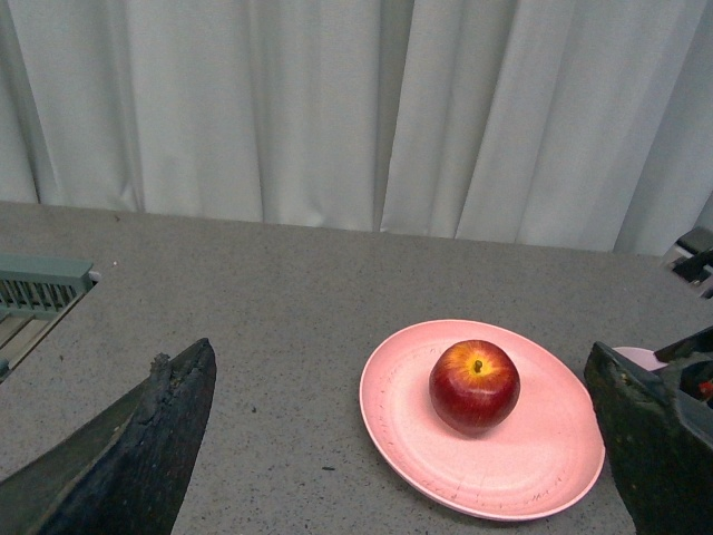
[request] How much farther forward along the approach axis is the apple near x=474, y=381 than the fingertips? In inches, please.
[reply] Around 8.1 inches to go.
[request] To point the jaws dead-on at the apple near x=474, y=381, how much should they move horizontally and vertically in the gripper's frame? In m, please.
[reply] The alignment correction needed for the apple near x=474, y=381 in the gripper's frame is 0.092 meters to the right and 0.204 meters down.
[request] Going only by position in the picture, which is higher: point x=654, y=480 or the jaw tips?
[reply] In the picture, the jaw tips appear higher than point x=654, y=480.
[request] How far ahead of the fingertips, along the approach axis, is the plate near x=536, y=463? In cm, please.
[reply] Roughly 17.5 centimeters.
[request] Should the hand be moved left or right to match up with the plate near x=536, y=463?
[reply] Right, judging by the image.
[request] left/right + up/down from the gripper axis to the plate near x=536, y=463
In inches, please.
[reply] You'd move 5.9 inches to the right and 10.7 inches down.
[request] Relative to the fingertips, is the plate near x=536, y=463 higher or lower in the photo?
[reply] The plate near x=536, y=463 is lower in the photo.
